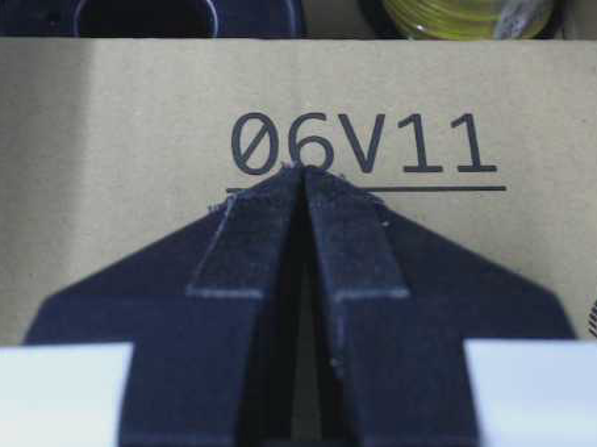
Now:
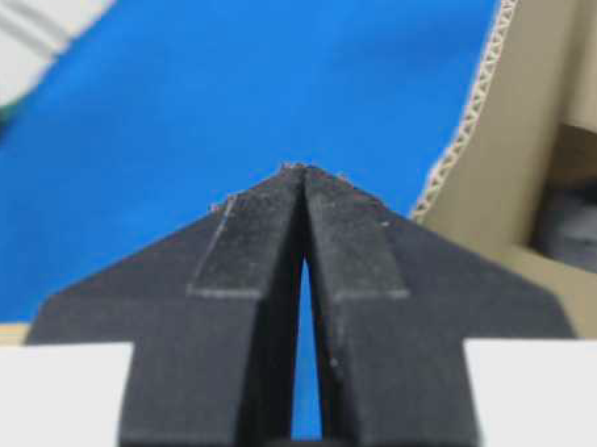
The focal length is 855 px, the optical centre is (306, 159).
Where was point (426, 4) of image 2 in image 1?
out of view
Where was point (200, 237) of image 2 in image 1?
on the gripper
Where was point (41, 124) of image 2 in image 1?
out of view
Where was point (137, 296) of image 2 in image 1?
on the gripper
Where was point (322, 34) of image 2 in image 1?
out of view
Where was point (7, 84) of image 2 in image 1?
out of view
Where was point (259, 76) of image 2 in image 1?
out of view
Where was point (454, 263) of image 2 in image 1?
on the gripper
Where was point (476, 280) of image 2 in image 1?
on the gripper
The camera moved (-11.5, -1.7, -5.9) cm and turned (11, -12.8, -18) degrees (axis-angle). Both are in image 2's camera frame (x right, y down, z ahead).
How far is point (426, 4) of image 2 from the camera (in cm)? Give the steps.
Match in image 1: out of view, so can't triangulate
Estimated depth ≈ 43.2 cm
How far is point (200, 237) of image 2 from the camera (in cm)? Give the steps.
Match in image 1: it moves with the camera, so can't triangulate
Estimated depth ≈ 11.8 cm
